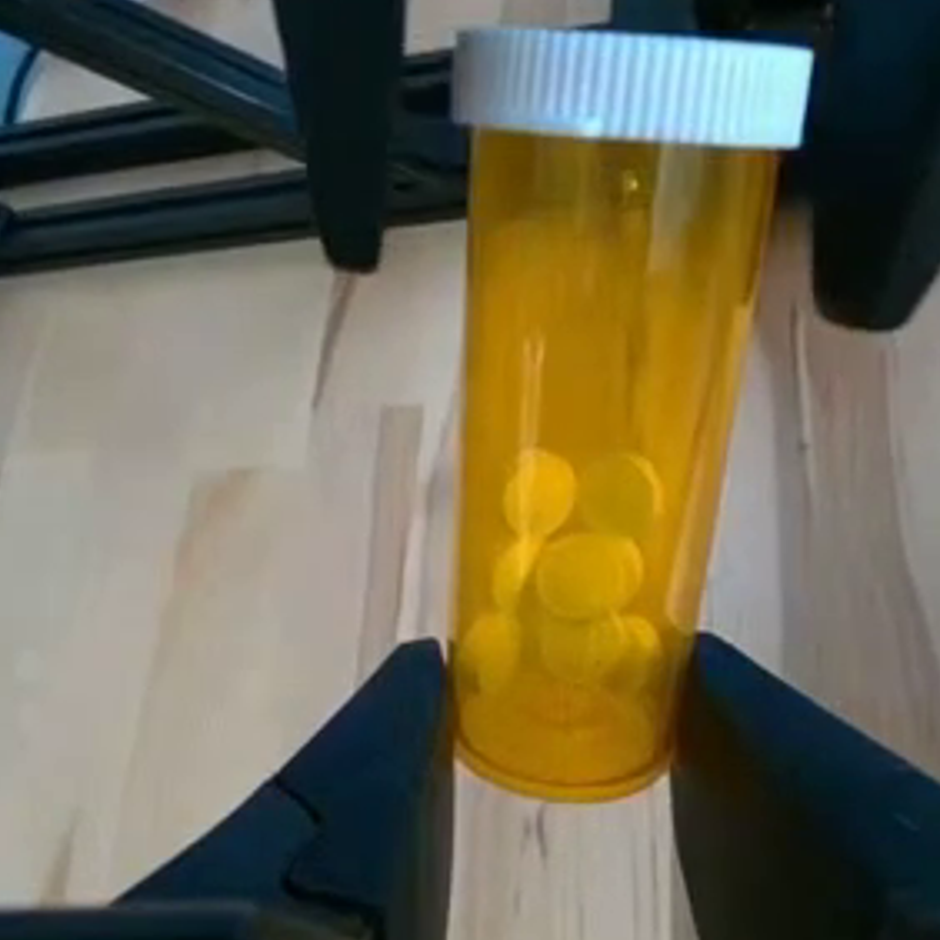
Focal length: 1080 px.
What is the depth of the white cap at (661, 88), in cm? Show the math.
Physical span ≈ 2.7 cm
Edge pixels: (453, 76), (806, 97)
Apparent span = √((806 − 453)² + (97 − 76)²) = 354 px
Distance from the camera = focal length × physical span / apparent span = 1080 × 2.7 / 354 = 8.2 cm
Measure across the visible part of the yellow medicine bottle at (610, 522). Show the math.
Physical span ≈ 6.4 cm
Edge pixels: (598, 797), (633, 37)
Apparent span = √((633 − 598)² + (797 − 37)²) = 761 px
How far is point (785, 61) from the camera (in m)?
0.079
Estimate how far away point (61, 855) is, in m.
0.344
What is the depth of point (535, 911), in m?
0.298
